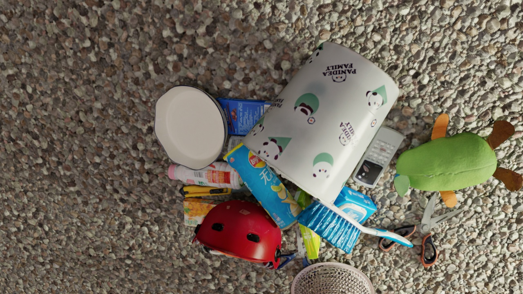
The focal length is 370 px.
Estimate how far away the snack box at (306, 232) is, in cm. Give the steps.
Edges: (299, 188), (315, 258)
Actual size across the view ≈ 17.8 cm
Apparent size = √((315 - 299)² + (258 - 188)²) = 72 px
Depth = focal length × actual size / apparent size = 370 × 17.8 / 72 = 91.5 cm
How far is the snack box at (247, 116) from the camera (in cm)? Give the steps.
Edges: (216, 99), (271, 103)
Actual size across the view ≈ 13.2 cm
Apparent size = √((271 - 216)² + (103 - 99)²) = 55 px
Depth = focal length × actual size / apparent size = 370 × 13.2 / 55 = 88.8 cm
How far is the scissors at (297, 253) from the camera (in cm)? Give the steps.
Edges: (299, 228), (276, 270)
Actual size across the view ≈ 12.8 cm
Apparent size = √((299 - 276)² + (270 - 228)²) = 48 px
Depth = focal length × actual size / apparent size = 370 × 12.8 / 48 = 98.7 cm
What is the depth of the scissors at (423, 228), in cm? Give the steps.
Edges: (379, 246), (463, 209)
Actual size across the view ≈ 22.4 cm
Apparent size = √((463 - 379)² + (246 - 209)²) = 92 px
Depth = focal length × actual size / apparent size = 370 × 22.4 / 92 = 90.1 cm
